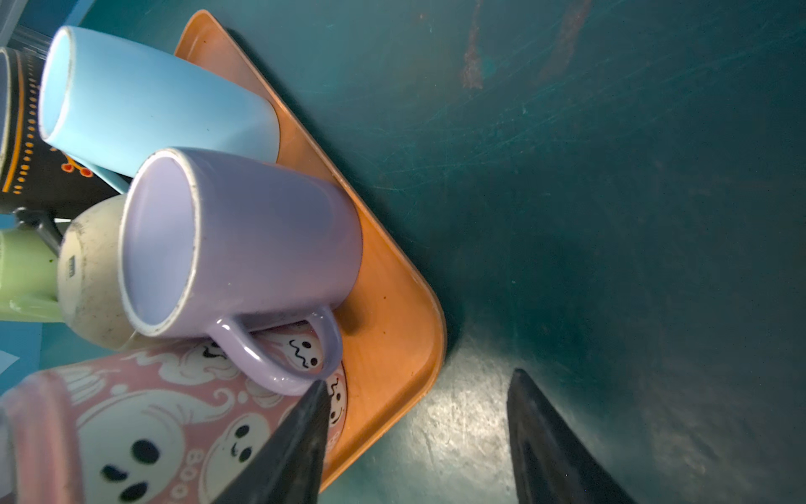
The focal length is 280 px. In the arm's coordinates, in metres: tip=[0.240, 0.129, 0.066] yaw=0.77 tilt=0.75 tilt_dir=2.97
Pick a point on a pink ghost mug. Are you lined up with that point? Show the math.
Pink ghost mug: pixel (138, 426)
Spot straight below the gripper: (456, 348)
Error right in the image: about -0.072 m
Error up in the image: about -0.007 m
Image right, in the arm's axes = (cos(yaw), sin(yaw)) = (cos(0.77), sin(0.77)) = (0.718, 0.696)
Image up, in the arm's axes = (-sin(yaw), cos(yaw)) = (-0.696, 0.718)
Move = error right * image right + error up * image up = -0.072 * (0.718, 0.696) + (-0.007) * (-0.696, 0.718) = (-0.047, -0.055) m
Goal = tip + move = (0.240, 0.129) + (-0.047, -0.055) = (0.193, 0.074) m
Length of the move = sqrt((-0.047)^2 + (-0.055)^2) = 0.072 m
Lined up (within 0.02 m)? 0.072 >= 0.02, so no
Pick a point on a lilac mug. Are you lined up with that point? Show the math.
Lilac mug: pixel (239, 249)
Spot straight below the gripper: (456, 348)
Error right in the image: about -0.063 m
Error up in the image: about 0.046 m
Image right, in the arm's axes = (cos(yaw), sin(yaw)) = (cos(0.77), sin(0.77)) = (0.718, 0.696)
Image up, in the arm's axes = (-sin(yaw), cos(yaw)) = (-0.696, 0.718)
Move = error right * image right + error up * image up = -0.063 * (0.718, 0.696) + 0.046 * (-0.696, 0.718) = (-0.077, -0.011) m
Goal = tip + move = (0.240, 0.129) + (-0.077, -0.011) = (0.163, 0.118) m
Length of the move = sqrt((-0.077)^2 + (-0.011)^2) = 0.078 m
Lined up (within 0.02 m)? 0.078 >= 0.02, so no
